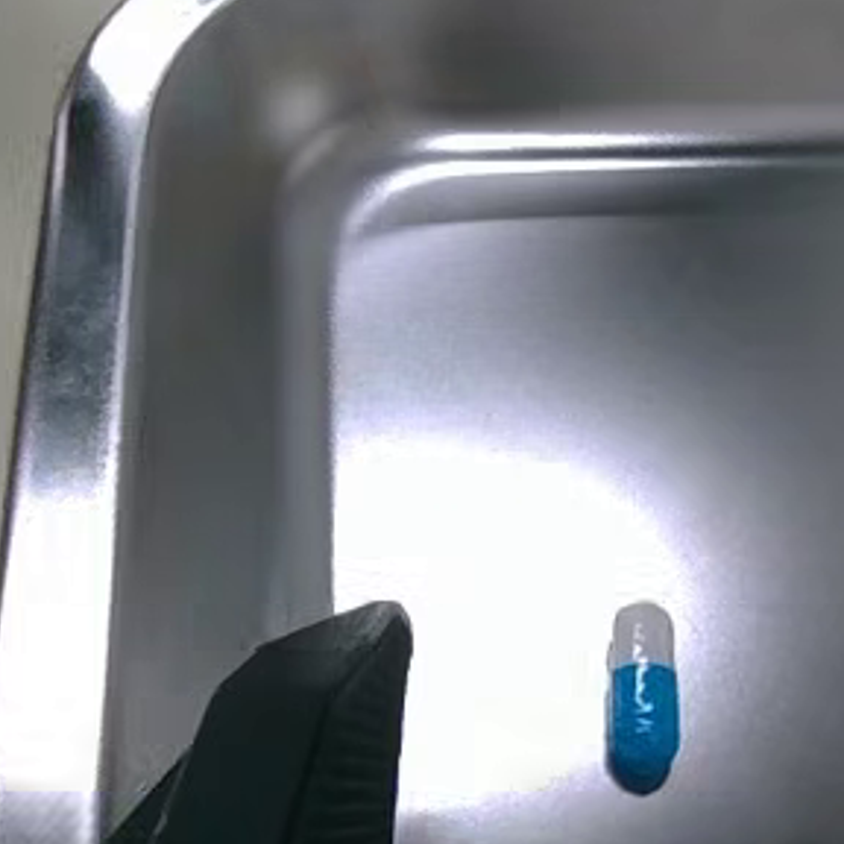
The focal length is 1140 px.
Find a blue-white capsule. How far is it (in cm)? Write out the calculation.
Location: (637, 707)
Edges: (641, 602), (641, 795)
Size in the image = 795 - 602 = 193 px
Actual size ≈ 2.3 cm
Depth = focal length · actual size / size in the image = 1140 · 2.3 / 193 = 13.6 cm
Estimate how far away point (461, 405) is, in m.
0.146
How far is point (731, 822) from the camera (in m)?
0.126
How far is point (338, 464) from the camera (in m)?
0.141
